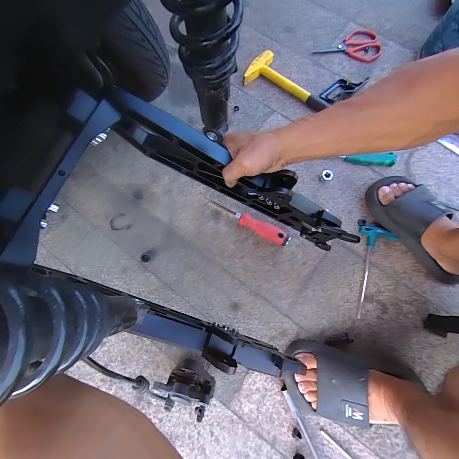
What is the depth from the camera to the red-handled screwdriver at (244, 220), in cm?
50.6
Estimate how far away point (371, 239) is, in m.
0.48
